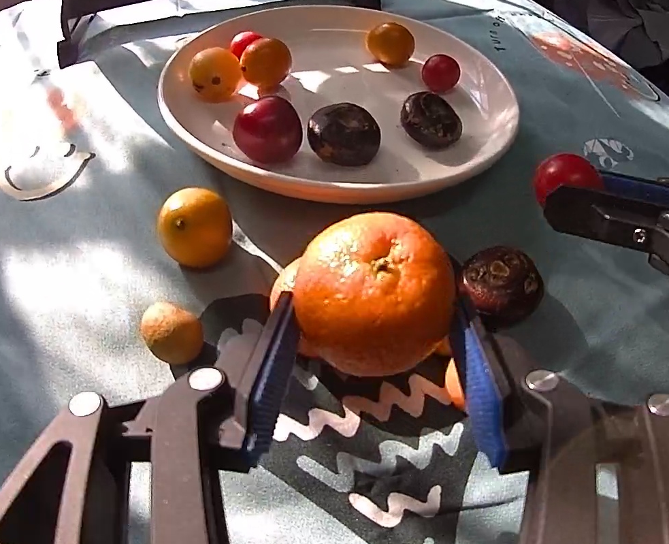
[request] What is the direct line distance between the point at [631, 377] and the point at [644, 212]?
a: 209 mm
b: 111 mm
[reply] b
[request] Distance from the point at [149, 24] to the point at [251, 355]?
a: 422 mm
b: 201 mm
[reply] a
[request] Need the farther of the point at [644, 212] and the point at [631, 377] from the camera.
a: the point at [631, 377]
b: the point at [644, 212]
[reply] a
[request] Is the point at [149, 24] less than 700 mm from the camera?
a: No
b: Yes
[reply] b
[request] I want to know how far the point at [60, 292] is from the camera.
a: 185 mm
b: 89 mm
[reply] a
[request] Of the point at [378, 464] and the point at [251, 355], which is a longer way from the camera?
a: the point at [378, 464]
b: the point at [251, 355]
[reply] a
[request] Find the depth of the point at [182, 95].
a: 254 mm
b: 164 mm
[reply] a
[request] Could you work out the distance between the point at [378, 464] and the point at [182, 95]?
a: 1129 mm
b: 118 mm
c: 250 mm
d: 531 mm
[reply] c
